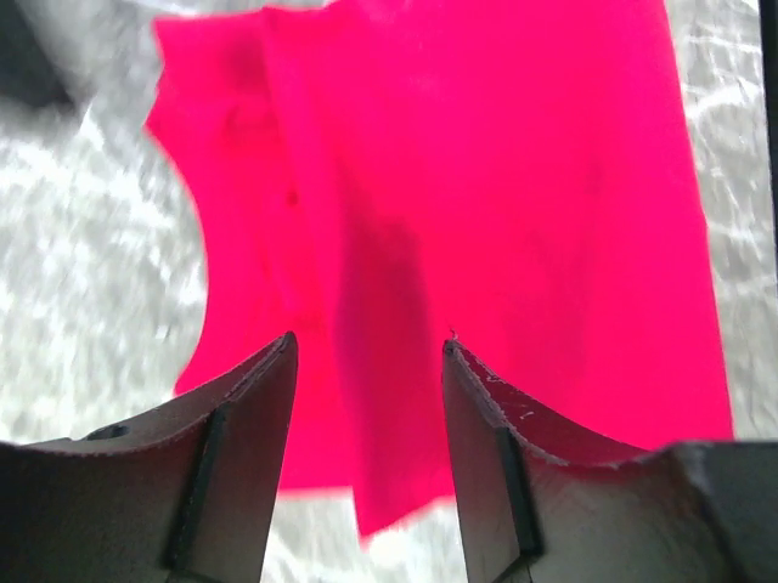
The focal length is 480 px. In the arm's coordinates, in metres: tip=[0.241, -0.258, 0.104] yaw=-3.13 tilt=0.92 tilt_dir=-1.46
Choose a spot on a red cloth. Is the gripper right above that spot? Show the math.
Red cloth: at (411, 170)
Going straight down, the gripper lands at: (396, 338)
Gap right in the image ~ 0.005 m
Gap up in the image ~ 0.082 m
Image right, in the arm's axes = (cos(yaw), sin(yaw)) = (cos(-3.13), sin(-3.13)) = (-1.000, -0.012)
Image up, in the arm's axes = (-sin(yaw), cos(yaw)) = (0.012, -1.000)
Move = gap right * image right + gap up * image up = 0.005 * (-1.000, -0.012) + 0.082 * (0.012, -1.000) = (-0.004, -0.082) m
Goal = tip + move = (0.241, -0.258) + (-0.004, -0.082) = (0.237, -0.340) m
Length of the move = sqrt((-0.004)**2 + (-0.082)**2) = 0.082 m
Lined up (within 0.02 m)? 0.082 >= 0.02, so no
